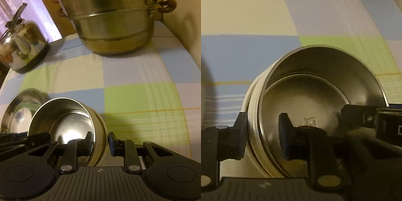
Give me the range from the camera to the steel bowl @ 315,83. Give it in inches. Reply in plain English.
Its depth is about 8.3 in.
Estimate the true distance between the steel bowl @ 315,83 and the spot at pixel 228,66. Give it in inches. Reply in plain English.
The distance is about 4.4 in.
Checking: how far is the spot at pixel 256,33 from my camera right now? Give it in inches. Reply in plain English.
It's 11.3 in away.
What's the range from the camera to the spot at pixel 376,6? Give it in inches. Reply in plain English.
The spot at pixel 376,6 sits about 16.5 in away.
